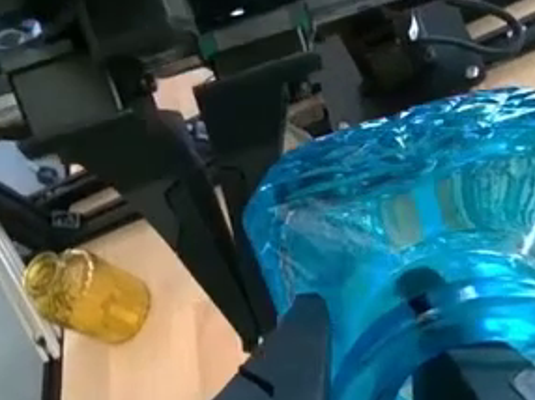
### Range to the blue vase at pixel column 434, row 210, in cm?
The blue vase at pixel column 434, row 210 sits about 11.0 cm away.

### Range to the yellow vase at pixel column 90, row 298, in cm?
The yellow vase at pixel column 90, row 298 sits about 47.5 cm away.

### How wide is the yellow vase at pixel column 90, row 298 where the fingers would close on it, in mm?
That'd be about 61 mm.

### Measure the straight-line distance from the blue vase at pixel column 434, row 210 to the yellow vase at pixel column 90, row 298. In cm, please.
About 41.8 cm, straight-line.

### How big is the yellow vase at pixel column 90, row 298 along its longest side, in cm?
It measures roughly 10.2 cm.

